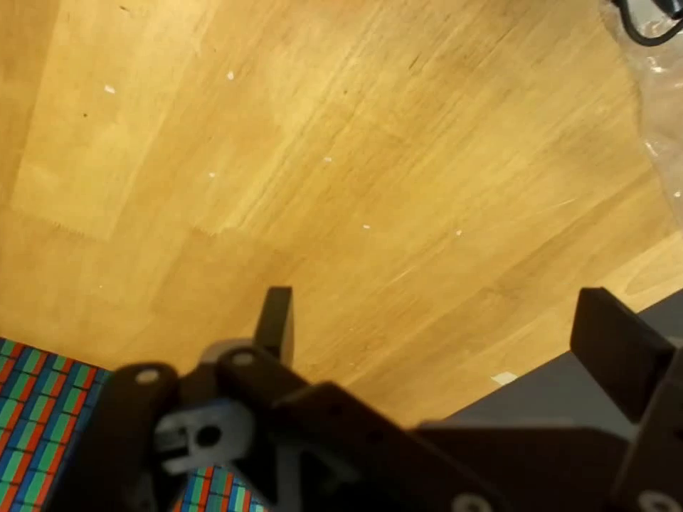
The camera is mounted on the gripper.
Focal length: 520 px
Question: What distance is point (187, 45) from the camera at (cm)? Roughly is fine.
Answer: Point (187, 45) sits about 32 centimeters away.

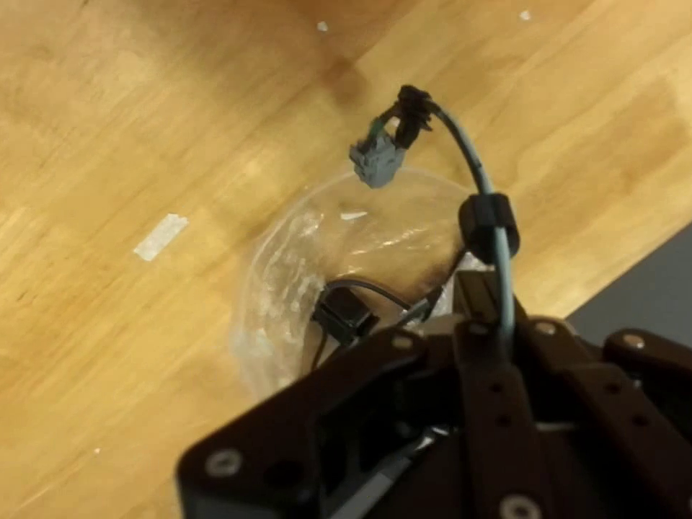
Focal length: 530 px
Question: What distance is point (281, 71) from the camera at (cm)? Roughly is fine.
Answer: Point (281, 71) sits about 33 centimeters away.

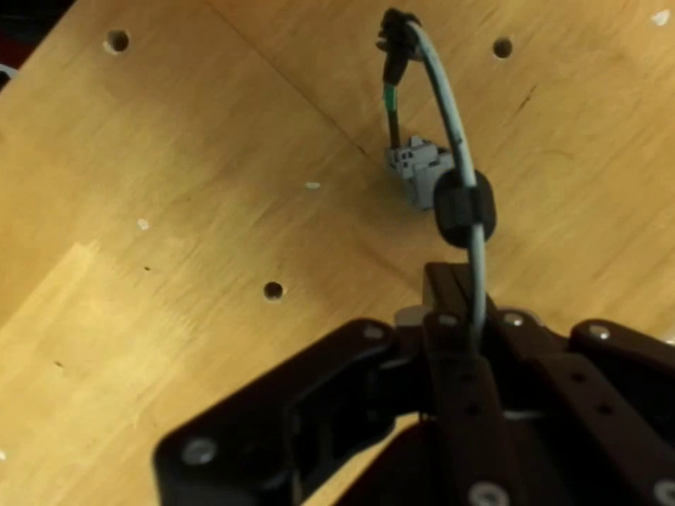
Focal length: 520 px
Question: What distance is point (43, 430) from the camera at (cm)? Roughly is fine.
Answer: Point (43, 430) sits about 27 centimeters away.

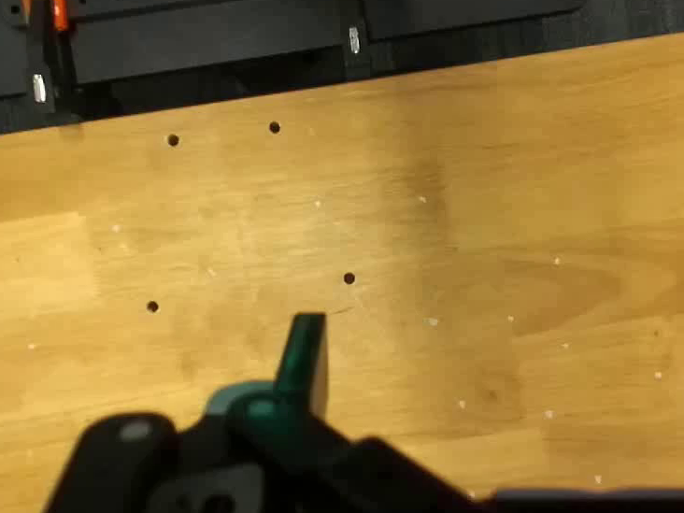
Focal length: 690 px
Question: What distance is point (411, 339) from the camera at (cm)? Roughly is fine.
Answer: Point (411, 339) sits about 55 centimeters away.

